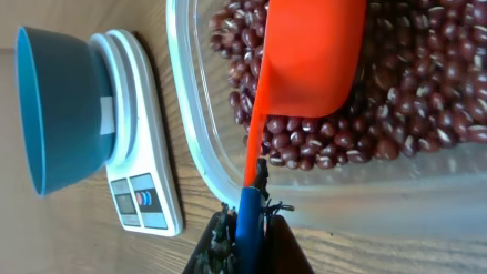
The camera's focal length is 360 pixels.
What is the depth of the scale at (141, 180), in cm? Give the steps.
Actual size ≈ 21.3 cm
Opposite edges: (111, 30), (151, 233)
Size in pixels = √((151 - 111)² + (233 - 30)²) = 207 px
Distance from the camera = focal length · actual size / size in pixels = 360 · 21.3 / 207 = 37.0 cm
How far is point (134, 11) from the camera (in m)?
0.392
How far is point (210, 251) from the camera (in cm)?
7.0
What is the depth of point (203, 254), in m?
0.069
